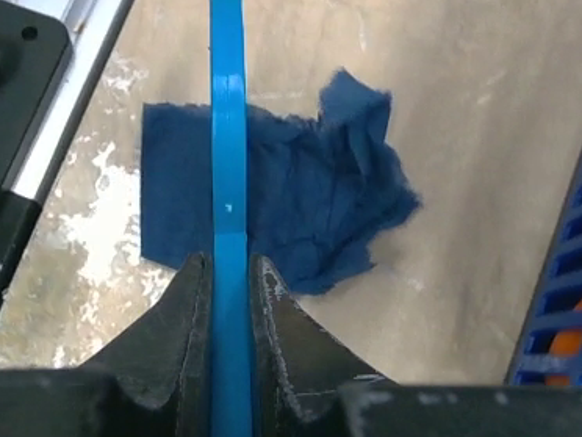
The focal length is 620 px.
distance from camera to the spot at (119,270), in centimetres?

22.0 centimetres

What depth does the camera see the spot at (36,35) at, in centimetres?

22.7 centimetres

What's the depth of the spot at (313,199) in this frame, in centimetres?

22.8 centimetres

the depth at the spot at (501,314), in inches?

9.4 inches

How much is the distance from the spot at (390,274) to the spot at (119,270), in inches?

3.9 inches

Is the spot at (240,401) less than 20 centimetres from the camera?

yep

